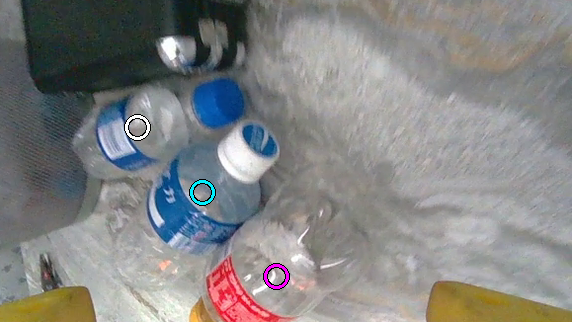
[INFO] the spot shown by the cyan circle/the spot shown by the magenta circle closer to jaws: the spot shown by the magenta circle
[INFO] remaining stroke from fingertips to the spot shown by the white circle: 175 millimetres
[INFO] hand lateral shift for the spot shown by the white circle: 81 millimetres left
